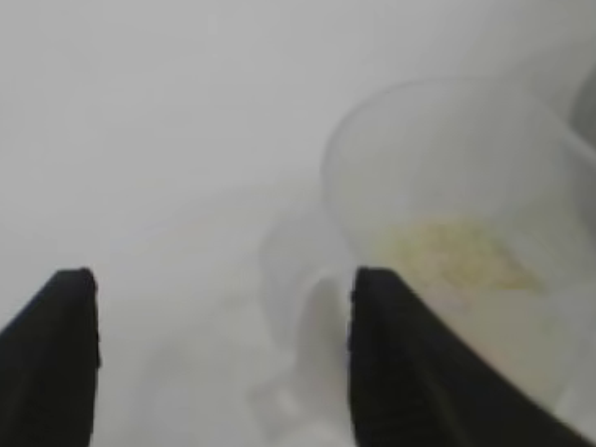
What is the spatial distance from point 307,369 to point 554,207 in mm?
101

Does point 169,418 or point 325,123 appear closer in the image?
point 169,418

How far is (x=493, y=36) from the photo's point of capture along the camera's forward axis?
1.139 ft

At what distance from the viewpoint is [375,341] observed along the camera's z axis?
109mm

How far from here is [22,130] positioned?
1.040 feet

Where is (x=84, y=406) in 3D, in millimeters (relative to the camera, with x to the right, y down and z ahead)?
(-28, 24, 113)

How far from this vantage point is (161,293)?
10.28 inches

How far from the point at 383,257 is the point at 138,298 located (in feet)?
0.251

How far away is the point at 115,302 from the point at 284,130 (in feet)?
0.305

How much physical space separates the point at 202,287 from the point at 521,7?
19.5cm

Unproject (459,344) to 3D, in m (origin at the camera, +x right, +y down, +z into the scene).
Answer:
(0.018, 0.014, 0.101)

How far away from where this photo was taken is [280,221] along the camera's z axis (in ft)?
0.917

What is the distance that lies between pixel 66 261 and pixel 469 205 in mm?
132

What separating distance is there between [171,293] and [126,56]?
0.132 meters

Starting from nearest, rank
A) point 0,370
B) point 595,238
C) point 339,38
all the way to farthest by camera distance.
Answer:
point 0,370, point 595,238, point 339,38

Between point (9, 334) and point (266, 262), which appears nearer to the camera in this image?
point (9, 334)

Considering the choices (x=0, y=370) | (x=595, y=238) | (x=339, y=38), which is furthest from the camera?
(x=339, y=38)

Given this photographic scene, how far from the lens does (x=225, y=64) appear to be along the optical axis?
341 millimetres

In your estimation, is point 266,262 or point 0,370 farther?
point 266,262

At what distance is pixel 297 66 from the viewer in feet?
1.110

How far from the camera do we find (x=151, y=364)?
9.63 inches

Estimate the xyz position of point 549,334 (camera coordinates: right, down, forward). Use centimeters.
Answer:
(6.9, 3.0, 24.5)

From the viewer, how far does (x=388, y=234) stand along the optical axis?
0.821ft
